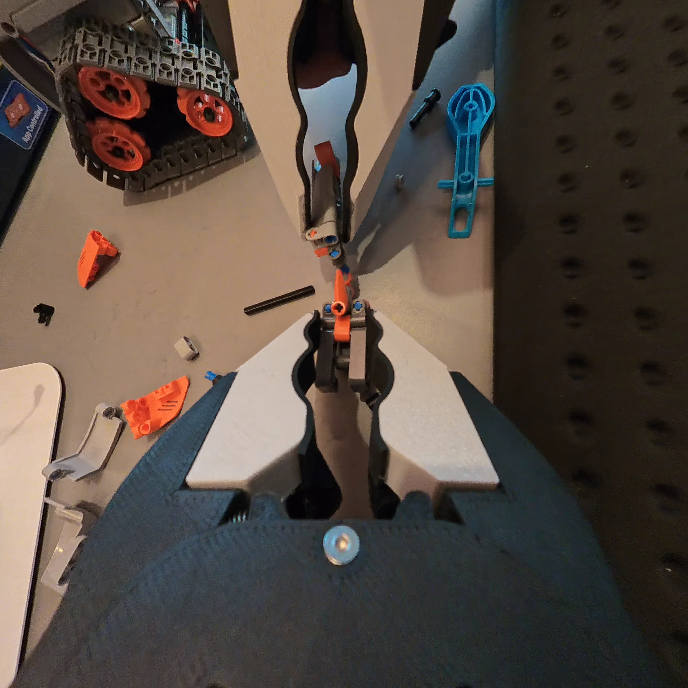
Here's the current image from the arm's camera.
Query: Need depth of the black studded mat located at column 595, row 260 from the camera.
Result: 0.123m.
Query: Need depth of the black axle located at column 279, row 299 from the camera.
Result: 0.177m.
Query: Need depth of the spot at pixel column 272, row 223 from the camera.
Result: 0.198m.
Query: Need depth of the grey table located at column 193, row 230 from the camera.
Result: 0.215m.
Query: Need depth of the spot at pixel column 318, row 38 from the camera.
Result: 0.129m.
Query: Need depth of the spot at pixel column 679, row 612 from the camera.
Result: 0.092m.
